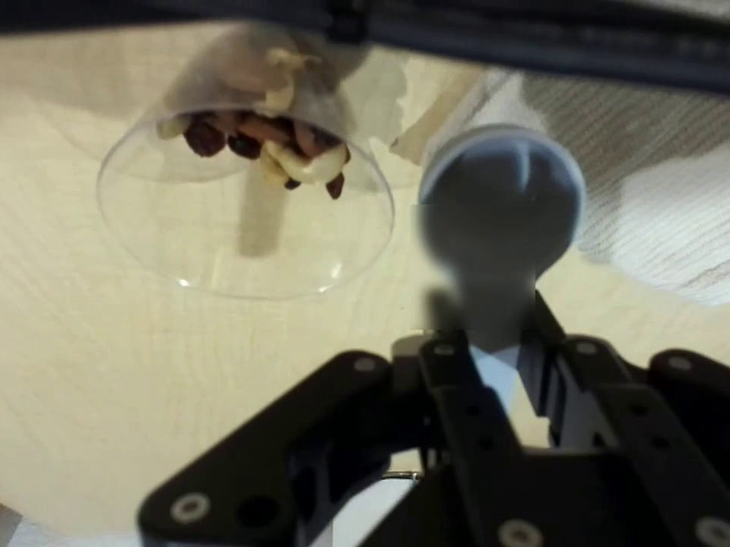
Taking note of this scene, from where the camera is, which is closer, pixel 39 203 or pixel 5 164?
pixel 5 164

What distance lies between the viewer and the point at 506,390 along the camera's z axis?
16.9 centimetres

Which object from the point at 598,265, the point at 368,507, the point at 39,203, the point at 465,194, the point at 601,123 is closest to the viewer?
the point at 465,194

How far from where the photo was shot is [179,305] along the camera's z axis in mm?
338

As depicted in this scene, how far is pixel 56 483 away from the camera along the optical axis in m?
0.633

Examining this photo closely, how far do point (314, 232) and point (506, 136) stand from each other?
15.5 cm

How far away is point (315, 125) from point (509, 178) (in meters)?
0.066

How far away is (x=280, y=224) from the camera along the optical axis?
27.8cm

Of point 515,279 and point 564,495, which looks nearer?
point 564,495

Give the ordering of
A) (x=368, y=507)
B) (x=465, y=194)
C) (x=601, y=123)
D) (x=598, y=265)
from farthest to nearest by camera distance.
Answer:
(x=368, y=507) > (x=598, y=265) > (x=601, y=123) > (x=465, y=194)

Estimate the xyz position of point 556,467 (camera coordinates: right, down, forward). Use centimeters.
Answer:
(3.1, 3.2, 9.0)

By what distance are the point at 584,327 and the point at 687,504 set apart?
0.326 metres

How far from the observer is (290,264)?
0.306 m

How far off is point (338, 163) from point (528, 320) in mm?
87

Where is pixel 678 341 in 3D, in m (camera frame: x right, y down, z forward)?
(0.233, 0.051, 0.406)

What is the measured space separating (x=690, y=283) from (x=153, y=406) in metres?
0.402

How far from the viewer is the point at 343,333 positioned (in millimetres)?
372

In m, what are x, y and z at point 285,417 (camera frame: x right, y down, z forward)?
(-0.015, 0.027, 0.103)

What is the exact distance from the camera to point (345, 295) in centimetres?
33.4

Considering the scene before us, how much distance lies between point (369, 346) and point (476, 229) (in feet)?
0.803

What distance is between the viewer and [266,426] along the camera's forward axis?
101 millimetres

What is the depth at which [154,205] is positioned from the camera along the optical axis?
266 millimetres

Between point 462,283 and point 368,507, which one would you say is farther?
point 368,507
